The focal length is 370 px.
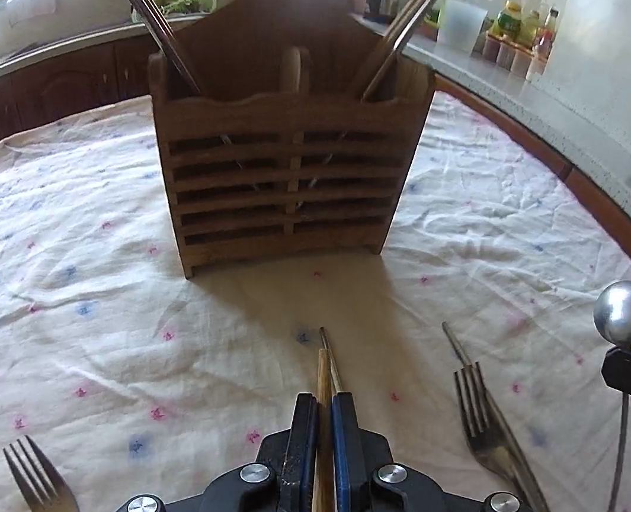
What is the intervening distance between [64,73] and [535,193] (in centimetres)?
121.2

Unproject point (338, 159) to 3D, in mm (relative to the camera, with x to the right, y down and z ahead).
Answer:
(12, -55, 202)

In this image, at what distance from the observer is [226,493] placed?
0.065 meters

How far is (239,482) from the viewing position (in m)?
0.070

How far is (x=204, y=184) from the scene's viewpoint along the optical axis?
0.610 ft

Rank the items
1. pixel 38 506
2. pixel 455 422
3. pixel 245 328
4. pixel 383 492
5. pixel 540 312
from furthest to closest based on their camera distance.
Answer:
pixel 540 312
pixel 245 328
pixel 455 422
pixel 38 506
pixel 383 492

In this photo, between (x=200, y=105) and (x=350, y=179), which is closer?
(x=200, y=105)

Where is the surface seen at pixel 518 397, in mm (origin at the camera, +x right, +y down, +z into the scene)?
(125, 83, 187)

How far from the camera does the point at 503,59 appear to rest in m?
0.865

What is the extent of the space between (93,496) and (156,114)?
0.595 feet

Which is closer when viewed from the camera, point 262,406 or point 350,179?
point 262,406

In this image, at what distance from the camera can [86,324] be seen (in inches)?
7.40

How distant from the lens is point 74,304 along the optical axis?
7.75 inches

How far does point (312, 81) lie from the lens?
0.709 feet

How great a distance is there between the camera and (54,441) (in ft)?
0.439

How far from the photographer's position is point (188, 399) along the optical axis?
0.166 m

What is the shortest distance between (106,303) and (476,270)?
0.264 meters

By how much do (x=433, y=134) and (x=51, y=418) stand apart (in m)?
0.492

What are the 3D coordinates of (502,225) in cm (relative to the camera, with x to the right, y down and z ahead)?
(17.8, -3.4, 31.8)

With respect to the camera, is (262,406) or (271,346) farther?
(271,346)

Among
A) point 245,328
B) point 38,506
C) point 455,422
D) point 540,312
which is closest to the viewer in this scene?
point 38,506

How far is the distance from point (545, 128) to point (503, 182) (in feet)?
0.712

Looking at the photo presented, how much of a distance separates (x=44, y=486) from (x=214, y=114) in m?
0.199
